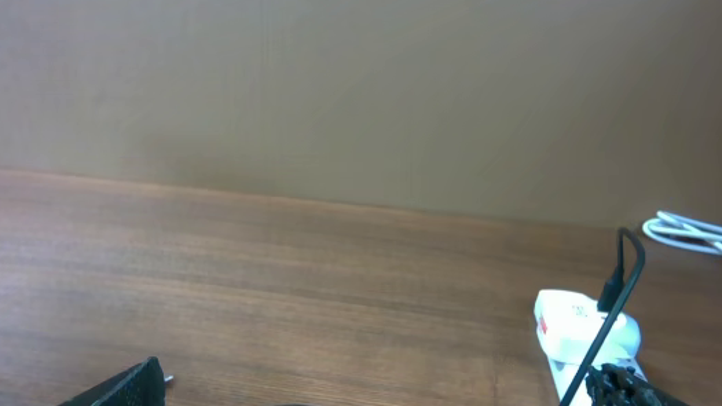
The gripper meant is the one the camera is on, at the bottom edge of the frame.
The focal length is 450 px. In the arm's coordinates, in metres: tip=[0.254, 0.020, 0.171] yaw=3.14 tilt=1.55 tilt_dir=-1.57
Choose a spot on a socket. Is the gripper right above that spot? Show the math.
Socket: pixel (570, 326)
Going straight down, the gripper lands: below the picture
Offset right in the picture ≈ 0.152 m
Offset up in the picture ≈ 0.197 m
Picture right, in the arm's axes = (cos(yaw), sin(yaw)) = (cos(3.14), sin(3.14)) = (-1.000, 0.002)
Picture up, in the arm's axes = (-sin(yaw), cos(yaw)) = (-0.002, -1.000)
Move = offset right × picture right + offset up × picture up = 0.152 × (-1.000, 0.002) + 0.197 × (-0.002, -1.000) = (-0.152, -0.197) m
Target = tip + move = (0.254, 0.020) + (-0.152, -0.197) = (0.102, -0.177) m
Length of the move = √((-0.152)² + (-0.197)²) = 0.249 m
Lined up (within 0.02 m)? 0.249 ≥ 0.02, so no
